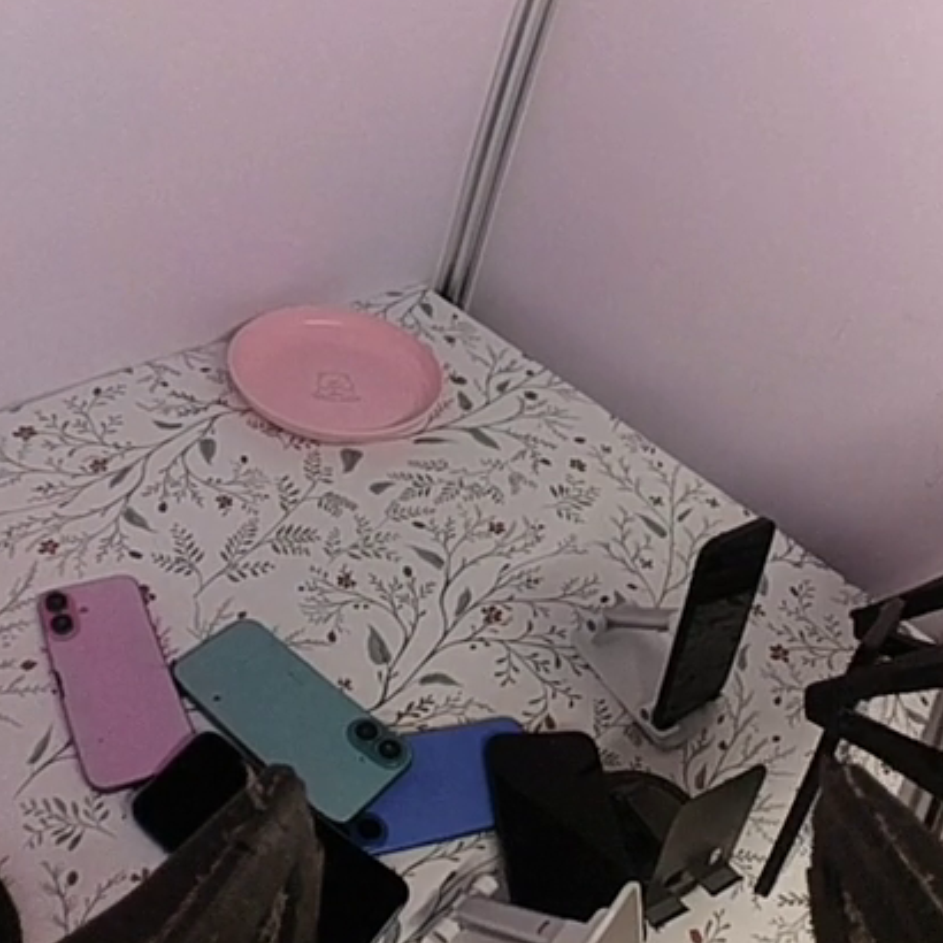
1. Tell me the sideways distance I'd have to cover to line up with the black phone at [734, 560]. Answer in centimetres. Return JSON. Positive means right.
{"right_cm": 10.1}
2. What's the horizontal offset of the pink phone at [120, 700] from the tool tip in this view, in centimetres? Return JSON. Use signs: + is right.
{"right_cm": -25.5}
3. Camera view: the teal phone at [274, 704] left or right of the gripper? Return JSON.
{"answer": "left"}
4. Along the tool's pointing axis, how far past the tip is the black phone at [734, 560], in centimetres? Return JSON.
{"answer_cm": 30.8}
